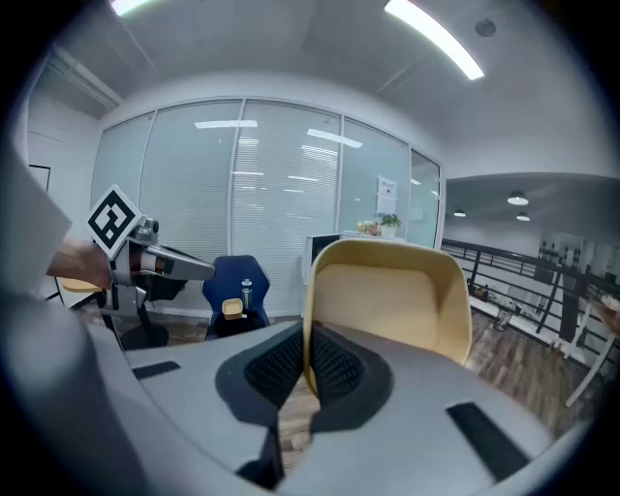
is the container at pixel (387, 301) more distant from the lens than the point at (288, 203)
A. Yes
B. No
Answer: B.
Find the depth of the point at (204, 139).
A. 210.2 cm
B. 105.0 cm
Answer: B.
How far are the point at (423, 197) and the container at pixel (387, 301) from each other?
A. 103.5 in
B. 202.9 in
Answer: A.
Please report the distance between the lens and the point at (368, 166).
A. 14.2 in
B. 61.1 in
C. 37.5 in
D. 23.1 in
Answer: B.
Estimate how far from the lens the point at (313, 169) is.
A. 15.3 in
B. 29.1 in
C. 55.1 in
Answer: C.
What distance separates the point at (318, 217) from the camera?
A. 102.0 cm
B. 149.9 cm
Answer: B.
